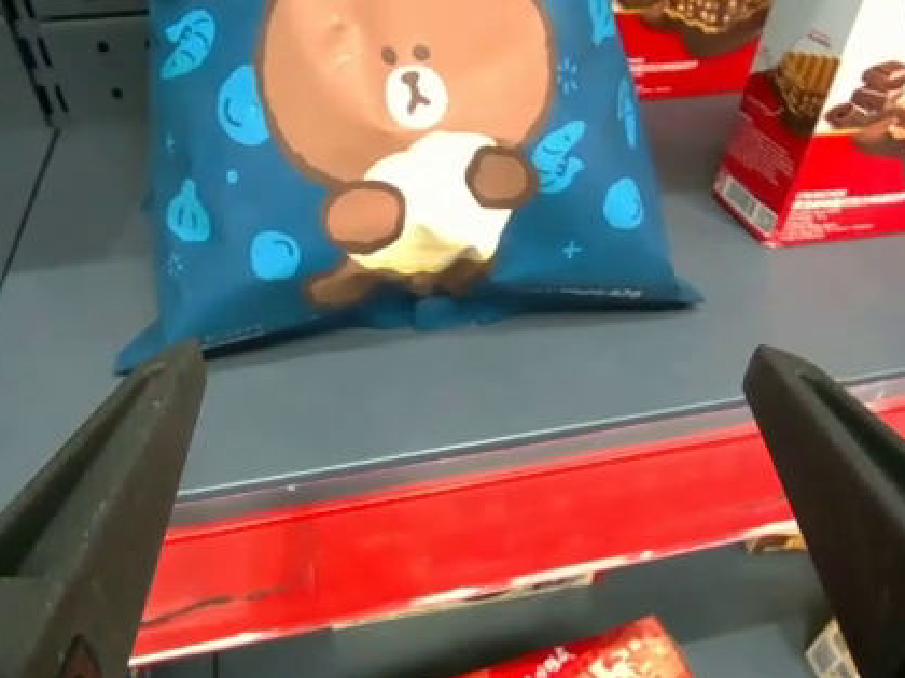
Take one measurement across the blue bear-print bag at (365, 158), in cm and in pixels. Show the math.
Actual size ≈ 16.8 cm
Edge pixels: (152, 183), (643, 127)
Apparent size = √((643 − 152)² + (183 − 127)²) = 494 px
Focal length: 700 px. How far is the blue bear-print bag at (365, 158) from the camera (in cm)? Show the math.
Distance = focal length × actual size ÷ apparent size = 700 × 16.8 ÷ 494 = 23.8 cm
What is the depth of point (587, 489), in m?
0.227
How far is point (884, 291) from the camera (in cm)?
28.3
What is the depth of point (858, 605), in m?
0.089
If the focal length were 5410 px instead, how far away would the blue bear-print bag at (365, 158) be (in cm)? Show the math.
Distance = focal length × actual size ÷ apparent size = 5410 × 16.8 ÷ 494 = 184.0 cm
